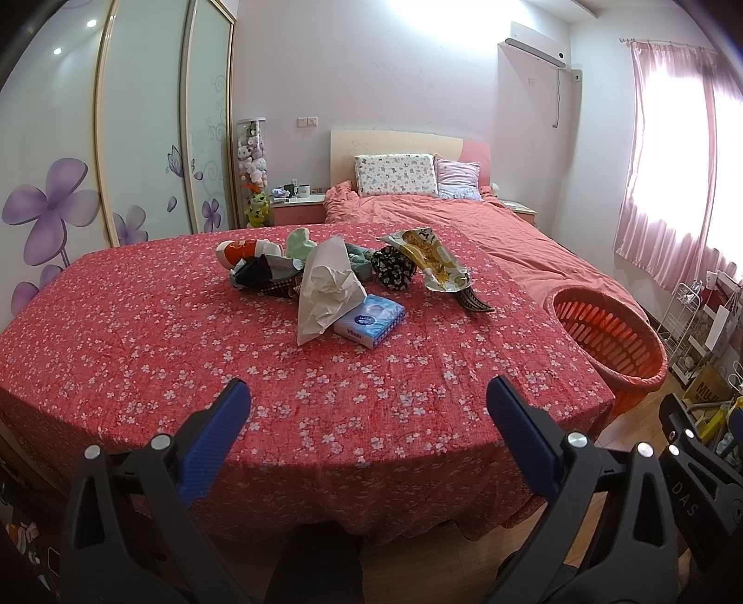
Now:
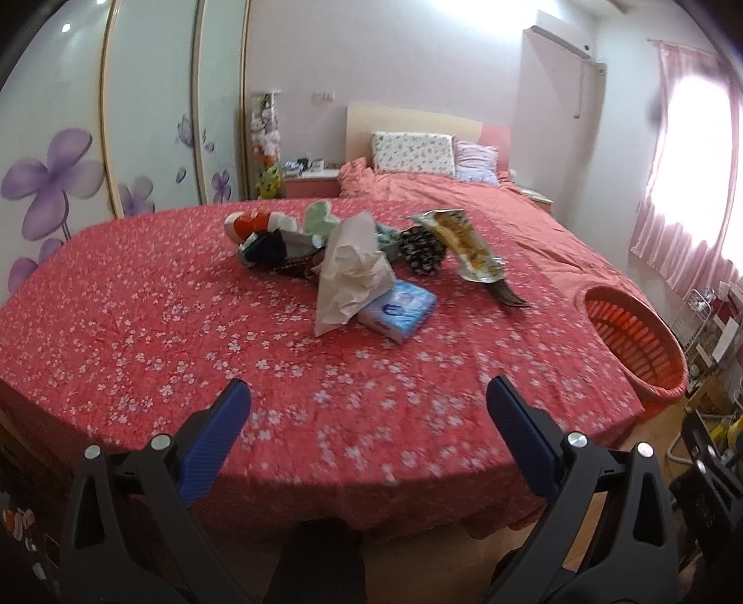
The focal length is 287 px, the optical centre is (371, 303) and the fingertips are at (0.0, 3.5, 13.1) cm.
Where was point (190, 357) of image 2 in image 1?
[190, 367]
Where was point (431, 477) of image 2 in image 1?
[397, 459]
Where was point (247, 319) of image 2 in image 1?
[239, 334]
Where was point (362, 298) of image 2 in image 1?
[335, 310]
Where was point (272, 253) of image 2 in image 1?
[259, 277]
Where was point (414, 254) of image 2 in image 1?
[385, 271]
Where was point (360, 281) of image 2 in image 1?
[333, 296]
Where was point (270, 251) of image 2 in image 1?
[257, 275]
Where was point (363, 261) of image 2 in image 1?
[335, 278]
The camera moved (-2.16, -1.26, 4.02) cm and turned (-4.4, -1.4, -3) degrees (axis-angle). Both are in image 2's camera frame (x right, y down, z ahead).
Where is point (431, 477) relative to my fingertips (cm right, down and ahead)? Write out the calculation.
In image 1: (397, 459)
Lens distortion: too large to triangulate
Depth by eye ≈ 16.7 cm
Right of the camera ≈ 4.1 cm
Down from the camera ≈ 11.9 cm
From the fingertips = (right, down, depth) − fingertips = (4.1, 11.9, 16.7) − (0.0, 3.5, 13.1) = (4.1, 8.4, 3.6) cm
Between the fingers? no
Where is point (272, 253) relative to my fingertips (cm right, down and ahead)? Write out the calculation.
In image 1: (259, 277)
Lens distortion: small
Without the rotation = (259, 277) rotated by (4.4, 1.4, 3) degrees = (268, 249)
Shift in x = 268 − 272 = -4 px, too small to triangulate
Depth by eye ≈ 33.3 cm
Right of the camera ≈ -12.2 cm
Down from the camera ≈ -6.1 cm
From the fingertips = (right, down, depth) − fingertips = (-12.2, -6.1, 33.3) − (0.0, 3.5, 13.1) = (-12.2, -9.6, 20.2) cm
Between the fingers? no
